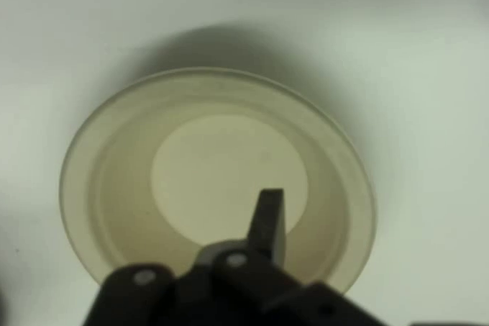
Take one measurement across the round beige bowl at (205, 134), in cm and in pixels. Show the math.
Actual size ≈ 14.8 cm
Edges: (62, 172), (368, 183)
Size in the image = √((368 - 62)² + (183 - 172)²) = 306 px
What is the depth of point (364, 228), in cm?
27.1
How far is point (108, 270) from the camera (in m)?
0.281
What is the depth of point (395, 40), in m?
0.264
